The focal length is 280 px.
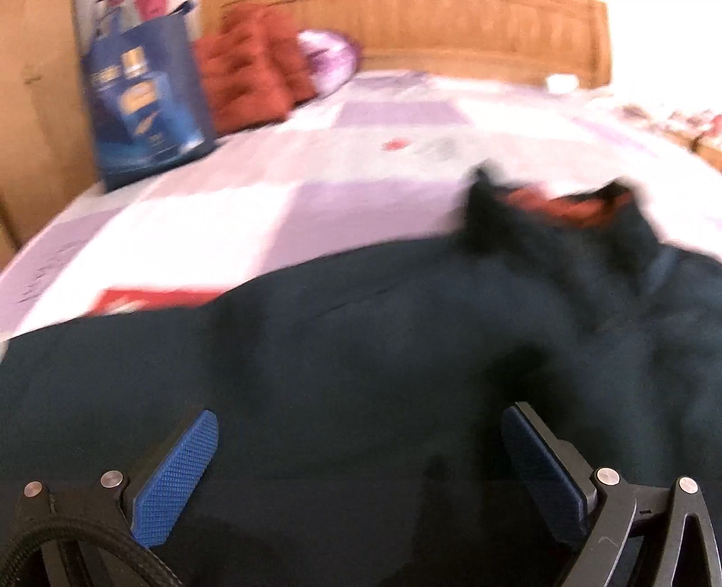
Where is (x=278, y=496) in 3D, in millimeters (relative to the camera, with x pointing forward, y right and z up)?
(98, -31, -77)

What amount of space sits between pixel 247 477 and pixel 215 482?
1.6 cm

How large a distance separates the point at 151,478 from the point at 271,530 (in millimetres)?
56

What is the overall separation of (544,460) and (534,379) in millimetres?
63

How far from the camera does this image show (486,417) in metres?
0.115

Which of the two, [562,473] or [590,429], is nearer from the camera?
[562,473]

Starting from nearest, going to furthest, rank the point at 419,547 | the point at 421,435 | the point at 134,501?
1. the point at 134,501
2. the point at 419,547
3. the point at 421,435

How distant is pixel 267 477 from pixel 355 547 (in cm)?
4.5

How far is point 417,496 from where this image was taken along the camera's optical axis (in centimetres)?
9.6

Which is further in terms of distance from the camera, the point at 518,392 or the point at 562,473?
the point at 518,392

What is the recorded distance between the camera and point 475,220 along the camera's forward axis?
0.215 metres

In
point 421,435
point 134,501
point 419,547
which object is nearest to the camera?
point 134,501

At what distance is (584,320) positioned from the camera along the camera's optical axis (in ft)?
0.445

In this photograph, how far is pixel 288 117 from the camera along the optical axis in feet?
1.724

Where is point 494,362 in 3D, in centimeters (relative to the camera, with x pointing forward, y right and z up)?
(12.9, 6.5, -2.9)

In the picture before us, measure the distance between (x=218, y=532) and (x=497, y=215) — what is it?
10.00 inches

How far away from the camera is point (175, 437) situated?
0.246ft

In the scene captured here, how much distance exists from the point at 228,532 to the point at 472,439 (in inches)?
4.22

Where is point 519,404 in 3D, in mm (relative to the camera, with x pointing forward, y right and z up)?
(93, 59, -38)

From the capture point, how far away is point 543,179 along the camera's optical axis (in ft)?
1.006

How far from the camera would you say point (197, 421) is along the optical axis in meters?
0.086

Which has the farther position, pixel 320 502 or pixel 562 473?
pixel 320 502

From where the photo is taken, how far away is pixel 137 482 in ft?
0.172
